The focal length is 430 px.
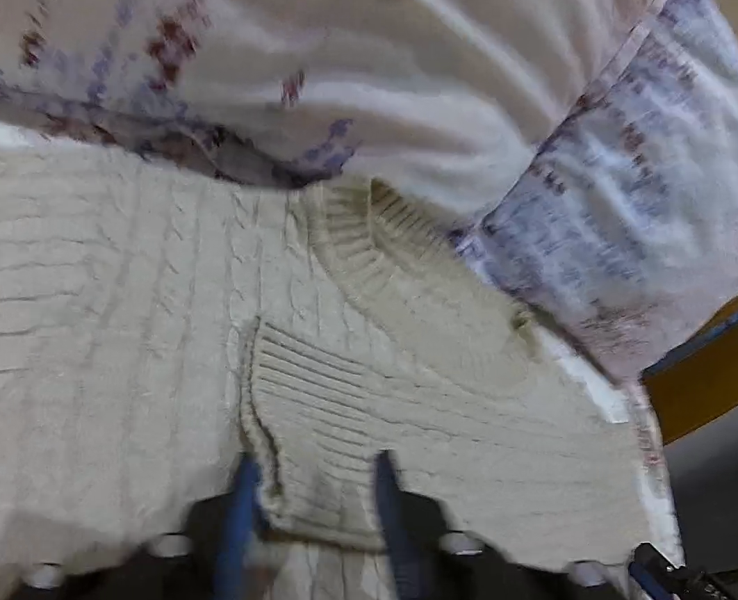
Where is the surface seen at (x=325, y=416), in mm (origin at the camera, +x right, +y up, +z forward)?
(-16, -44, 157)

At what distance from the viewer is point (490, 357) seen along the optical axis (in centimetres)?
27.7

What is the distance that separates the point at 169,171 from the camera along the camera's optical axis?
0.17 metres

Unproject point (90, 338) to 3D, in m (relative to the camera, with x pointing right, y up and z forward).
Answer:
(-0.085, -0.010, 0.111)

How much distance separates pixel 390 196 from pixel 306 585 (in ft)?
0.60

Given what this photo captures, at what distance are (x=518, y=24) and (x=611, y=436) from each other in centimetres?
38.0

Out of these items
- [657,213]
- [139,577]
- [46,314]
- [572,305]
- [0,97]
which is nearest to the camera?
[139,577]

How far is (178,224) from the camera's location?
0.16 meters

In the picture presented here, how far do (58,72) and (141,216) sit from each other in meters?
0.09

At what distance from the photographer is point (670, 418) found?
141.3cm

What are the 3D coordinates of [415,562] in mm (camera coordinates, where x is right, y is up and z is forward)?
(11, -52, 74)

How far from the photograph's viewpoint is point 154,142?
18.5 centimetres

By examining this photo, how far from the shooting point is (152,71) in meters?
0.15

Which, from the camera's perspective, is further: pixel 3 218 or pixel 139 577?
pixel 3 218

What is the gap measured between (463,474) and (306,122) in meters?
0.18

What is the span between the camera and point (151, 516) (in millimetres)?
94

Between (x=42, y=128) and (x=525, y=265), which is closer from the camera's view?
(x=42, y=128)

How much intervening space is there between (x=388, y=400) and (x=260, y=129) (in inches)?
5.58

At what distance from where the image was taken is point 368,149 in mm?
207

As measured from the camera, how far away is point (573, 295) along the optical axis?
368mm

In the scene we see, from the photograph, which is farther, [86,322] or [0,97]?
[0,97]

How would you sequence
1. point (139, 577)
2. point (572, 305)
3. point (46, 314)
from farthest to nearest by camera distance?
point (572, 305), point (46, 314), point (139, 577)

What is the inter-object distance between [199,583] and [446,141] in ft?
0.72
